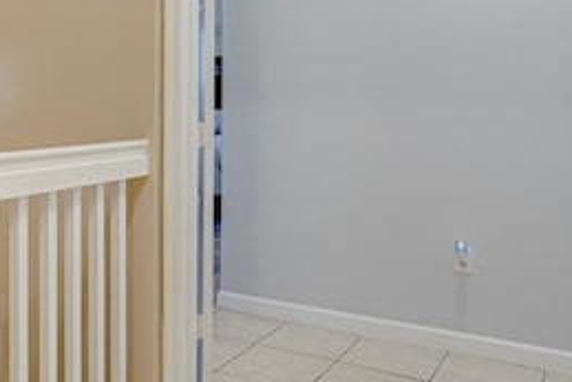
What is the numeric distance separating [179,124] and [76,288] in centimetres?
65

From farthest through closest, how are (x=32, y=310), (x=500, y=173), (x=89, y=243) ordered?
(x=500, y=173) > (x=32, y=310) > (x=89, y=243)

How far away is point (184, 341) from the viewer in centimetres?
240

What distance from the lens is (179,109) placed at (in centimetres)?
227

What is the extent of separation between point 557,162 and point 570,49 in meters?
0.46

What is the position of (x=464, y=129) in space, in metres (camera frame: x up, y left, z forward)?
(0.29, -0.75, 3.16)

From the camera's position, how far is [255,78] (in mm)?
3492

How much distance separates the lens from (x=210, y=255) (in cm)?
251

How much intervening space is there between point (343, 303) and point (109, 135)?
161 centimetres

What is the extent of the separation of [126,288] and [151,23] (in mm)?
963

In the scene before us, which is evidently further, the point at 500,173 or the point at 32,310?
the point at 500,173

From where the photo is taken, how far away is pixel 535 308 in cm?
318

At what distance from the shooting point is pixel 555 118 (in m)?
3.02

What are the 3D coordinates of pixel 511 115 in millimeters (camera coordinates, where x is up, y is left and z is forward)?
(341, -918, 3086)

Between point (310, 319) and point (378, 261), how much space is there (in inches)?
18.8

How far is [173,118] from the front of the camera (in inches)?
89.5

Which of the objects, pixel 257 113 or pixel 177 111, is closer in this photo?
pixel 177 111

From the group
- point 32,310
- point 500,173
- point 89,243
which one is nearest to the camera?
point 89,243

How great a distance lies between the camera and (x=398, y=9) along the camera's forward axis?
3.18 metres

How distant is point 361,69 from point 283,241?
3.15 feet

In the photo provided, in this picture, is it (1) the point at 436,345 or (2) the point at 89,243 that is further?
(1) the point at 436,345

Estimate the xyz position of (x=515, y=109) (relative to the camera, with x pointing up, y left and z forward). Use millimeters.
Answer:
(368, -932, 3073)

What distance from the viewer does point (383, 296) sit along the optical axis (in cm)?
342
